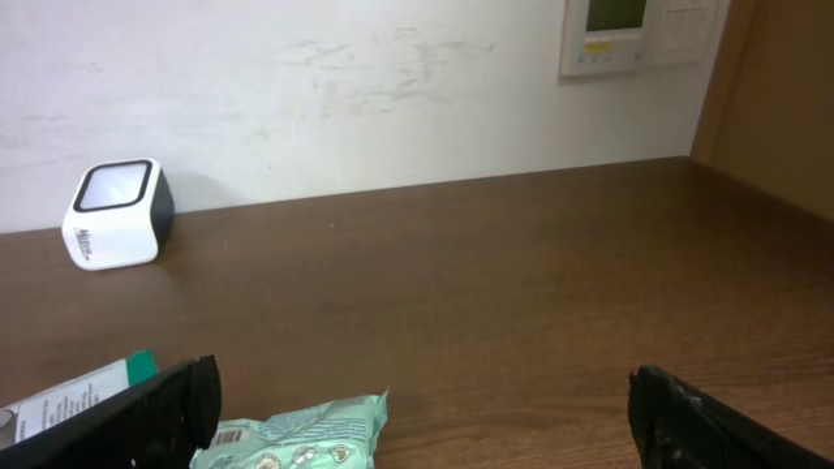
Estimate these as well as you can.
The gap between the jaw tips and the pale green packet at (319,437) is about 16 centimeters.
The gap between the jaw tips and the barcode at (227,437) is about 20 centimeters.
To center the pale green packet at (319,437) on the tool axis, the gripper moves 5 centimeters left and 12 centimeters down.
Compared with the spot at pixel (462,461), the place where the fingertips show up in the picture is higher.
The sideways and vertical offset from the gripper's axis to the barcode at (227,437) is 11 centimeters left and 14 centimeters down.
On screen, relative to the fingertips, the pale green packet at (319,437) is lower.
